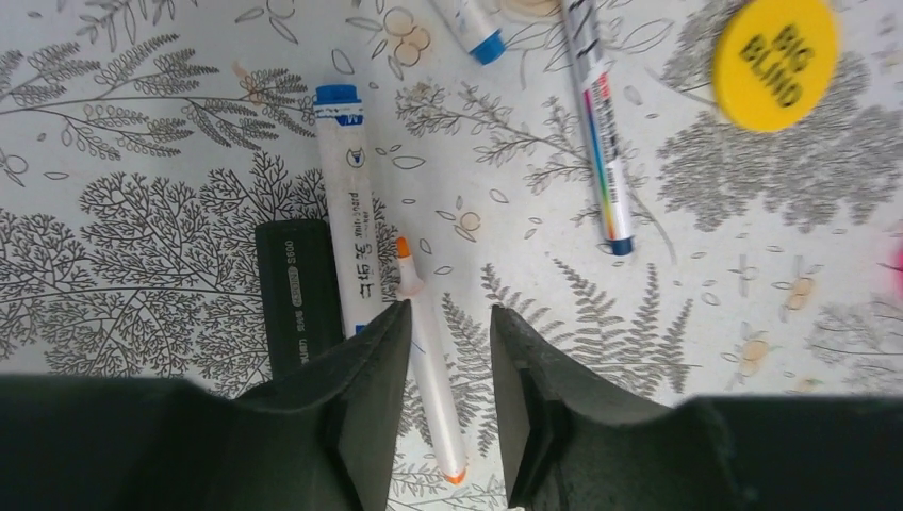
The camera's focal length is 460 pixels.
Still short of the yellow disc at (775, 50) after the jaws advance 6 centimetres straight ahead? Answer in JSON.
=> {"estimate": true}
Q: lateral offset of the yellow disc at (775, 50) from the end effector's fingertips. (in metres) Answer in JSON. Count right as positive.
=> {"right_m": 0.122}
